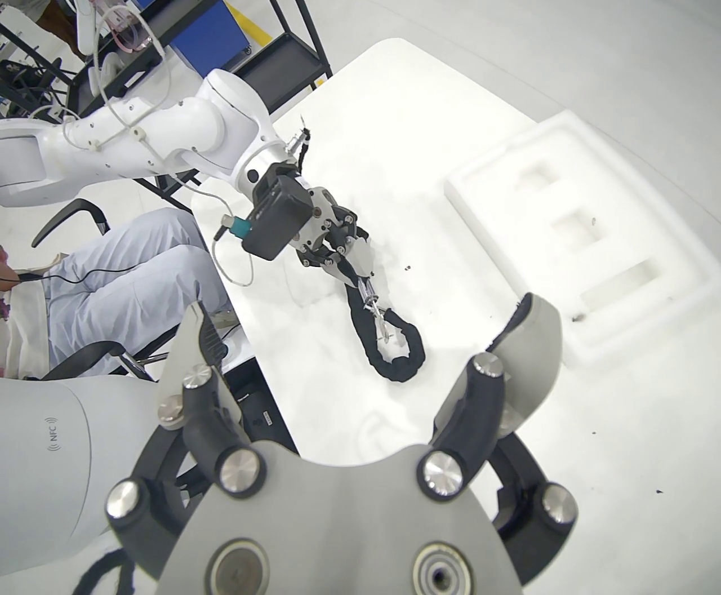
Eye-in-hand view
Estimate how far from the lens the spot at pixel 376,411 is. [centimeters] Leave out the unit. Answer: 37.5
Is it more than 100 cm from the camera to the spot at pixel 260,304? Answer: No
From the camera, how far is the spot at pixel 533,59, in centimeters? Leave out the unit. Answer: 118.9
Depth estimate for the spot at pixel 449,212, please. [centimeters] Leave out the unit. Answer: 42.5
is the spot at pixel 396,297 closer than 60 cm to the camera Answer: Yes
